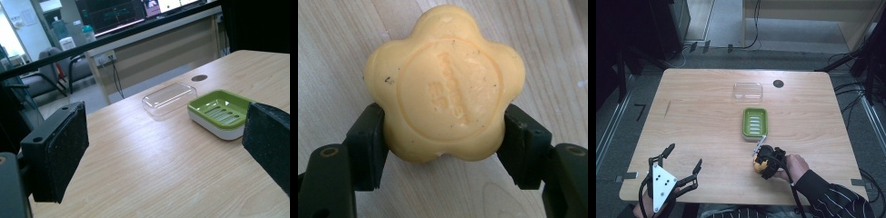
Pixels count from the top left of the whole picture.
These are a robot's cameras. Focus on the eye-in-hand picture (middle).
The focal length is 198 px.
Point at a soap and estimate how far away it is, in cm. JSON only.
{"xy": [443, 84], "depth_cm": 6.2}
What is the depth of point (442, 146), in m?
0.066
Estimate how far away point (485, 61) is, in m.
0.063
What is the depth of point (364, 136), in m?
0.064
